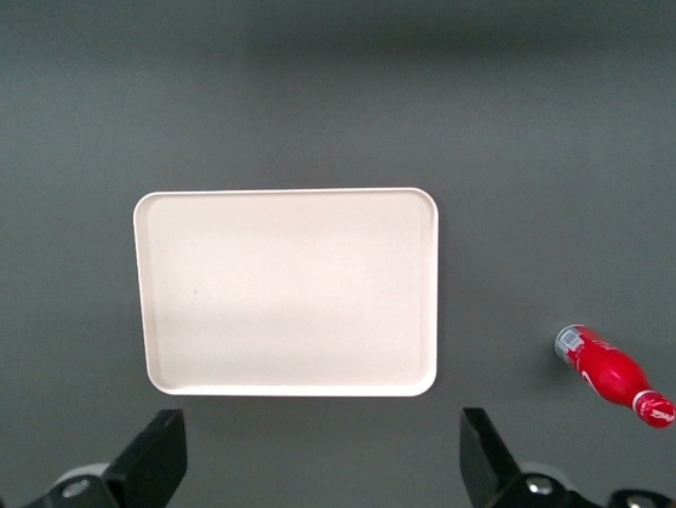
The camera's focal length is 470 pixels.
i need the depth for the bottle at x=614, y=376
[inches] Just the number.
18.2
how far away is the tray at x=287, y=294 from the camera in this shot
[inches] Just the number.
23.4
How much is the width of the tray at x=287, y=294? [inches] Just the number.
10.5
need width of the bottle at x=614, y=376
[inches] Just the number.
2.0
